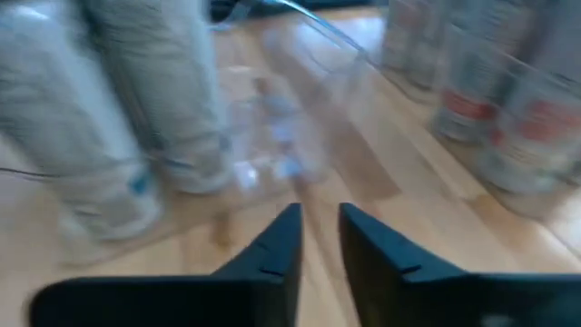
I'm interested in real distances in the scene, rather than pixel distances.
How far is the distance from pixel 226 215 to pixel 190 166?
0.159ft

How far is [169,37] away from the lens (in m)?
0.172

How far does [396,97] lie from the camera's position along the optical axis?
357 millimetres

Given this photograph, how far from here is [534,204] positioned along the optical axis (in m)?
0.244

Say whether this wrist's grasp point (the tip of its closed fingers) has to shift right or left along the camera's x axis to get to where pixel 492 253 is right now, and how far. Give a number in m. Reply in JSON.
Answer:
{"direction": "right", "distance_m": 0.134}

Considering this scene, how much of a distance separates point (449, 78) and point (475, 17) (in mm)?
56

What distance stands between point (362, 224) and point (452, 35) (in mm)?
263

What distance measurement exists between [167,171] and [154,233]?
5.4cm

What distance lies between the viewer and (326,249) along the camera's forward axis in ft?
0.705

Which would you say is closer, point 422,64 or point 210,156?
point 210,156

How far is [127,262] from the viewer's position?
0.206 metres

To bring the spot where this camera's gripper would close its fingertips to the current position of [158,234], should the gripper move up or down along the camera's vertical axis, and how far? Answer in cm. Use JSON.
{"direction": "down", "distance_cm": 3.5}

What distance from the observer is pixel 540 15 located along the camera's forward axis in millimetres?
203

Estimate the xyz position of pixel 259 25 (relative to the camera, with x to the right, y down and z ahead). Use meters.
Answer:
(-0.064, -0.244, 0.517)

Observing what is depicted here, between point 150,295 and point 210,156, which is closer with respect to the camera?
point 150,295

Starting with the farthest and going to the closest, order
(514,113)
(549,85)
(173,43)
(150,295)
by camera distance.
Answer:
1. (514,113)
2. (549,85)
3. (173,43)
4. (150,295)

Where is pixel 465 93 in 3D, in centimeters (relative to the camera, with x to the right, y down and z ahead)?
(15.5, -6.5, 26.5)

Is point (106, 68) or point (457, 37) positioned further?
point (457, 37)

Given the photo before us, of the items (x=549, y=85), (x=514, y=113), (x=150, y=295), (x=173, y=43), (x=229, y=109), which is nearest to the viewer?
(x=150, y=295)

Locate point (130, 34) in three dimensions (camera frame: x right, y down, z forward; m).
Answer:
(-0.095, -0.074, 0.167)

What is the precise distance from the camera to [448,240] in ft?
0.722

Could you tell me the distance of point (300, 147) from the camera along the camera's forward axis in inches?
11.51

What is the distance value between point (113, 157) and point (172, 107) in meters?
0.049

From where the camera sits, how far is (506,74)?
8.87 inches

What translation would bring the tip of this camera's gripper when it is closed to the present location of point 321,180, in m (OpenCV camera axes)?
(0.013, -0.004, 0.153)

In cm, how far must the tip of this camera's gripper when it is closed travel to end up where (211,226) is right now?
14.4
